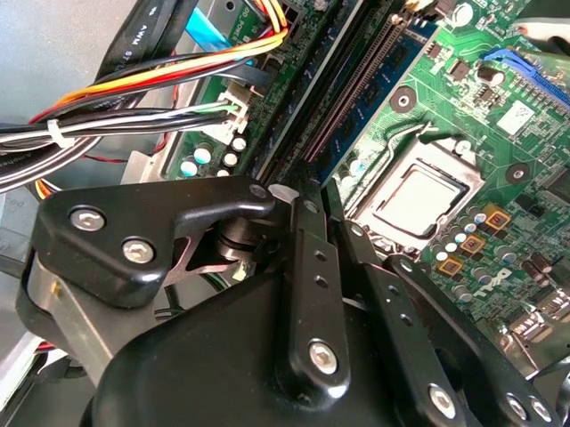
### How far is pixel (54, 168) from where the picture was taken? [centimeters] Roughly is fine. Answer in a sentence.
The depth of pixel (54, 168) is 12 cm.

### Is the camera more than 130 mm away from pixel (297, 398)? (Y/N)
N

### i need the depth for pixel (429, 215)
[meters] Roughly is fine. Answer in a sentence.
Pixel (429, 215) sits 0.18 m from the camera.

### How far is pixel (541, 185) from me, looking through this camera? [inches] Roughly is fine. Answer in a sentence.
The camera is separated from pixel (541, 185) by 7 in.

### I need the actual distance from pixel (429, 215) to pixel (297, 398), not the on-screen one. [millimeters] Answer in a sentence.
The direct distance between pixel (429, 215) and pixel (297, 398) works out to 146 mm.

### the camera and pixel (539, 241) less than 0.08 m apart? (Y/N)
N

